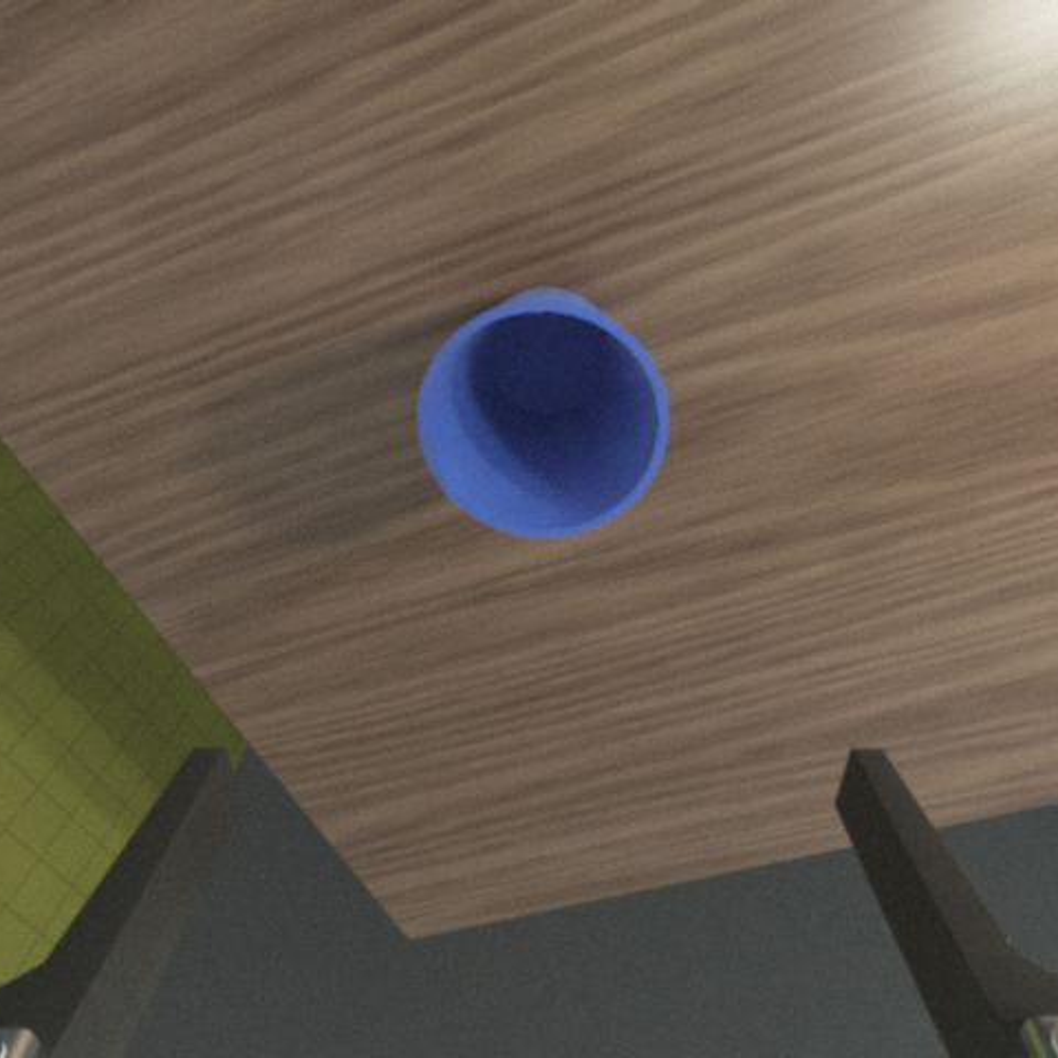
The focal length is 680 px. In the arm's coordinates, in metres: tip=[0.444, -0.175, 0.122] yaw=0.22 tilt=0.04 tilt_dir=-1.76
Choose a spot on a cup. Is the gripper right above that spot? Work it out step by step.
Cup: at (543, 415)
Spot straight below the gripper: (553, 378)
Gap right in the picture ≈ -0.003 m
Gap up in the picture ≈ -0.016 m
Picture right, in the arm's axes = (cos(yaw), sin(yaw)) = (cos(0.22), sin(0.22)) = (0.976, 0.218)
Picture up, in the arm's axes = (-sin(yaw), cos(yaw)) = (-0.218, 0.976)
Move = gap right × picture right + gap up × picture up = -0.003 × (0.976, 0.218) + (-0.016) × (-0.218, 0.976) = (0.001, -0.016) m
Target = tip + move = (0.444, -0.175) + (0.001, -0.016) = (0.445, -0.191) m
Length of the move = √(0.001² + (-0.016)²) = 0.016 m
Lined up (within 0.02 m)? 0.016 < 0.02, so yes
